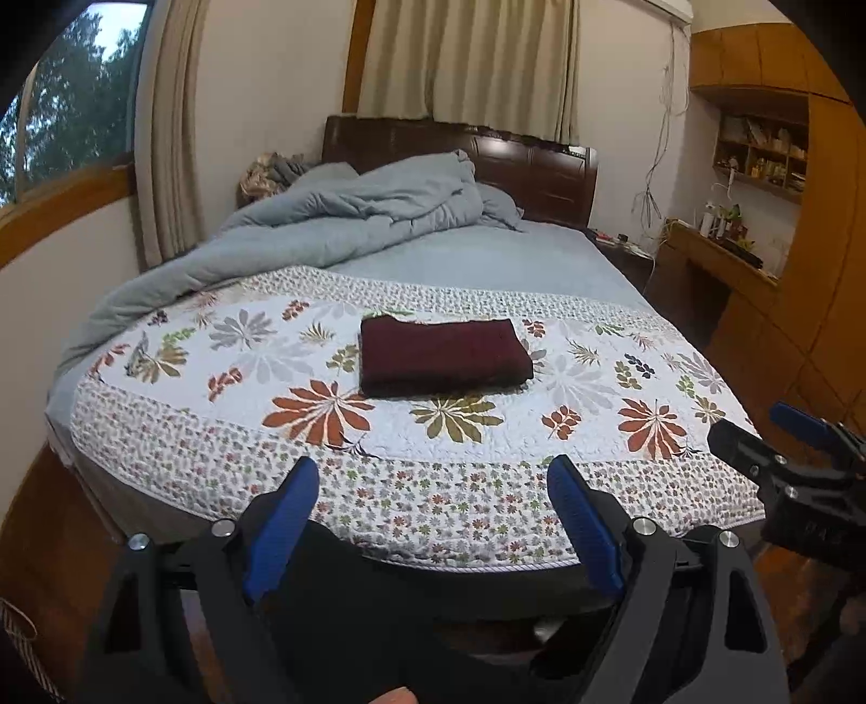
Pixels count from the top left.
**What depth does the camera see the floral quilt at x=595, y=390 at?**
~63.6 centimetres.

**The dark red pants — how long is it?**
~33.0 centimetres.

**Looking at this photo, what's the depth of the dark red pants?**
~62.5 centimetres.

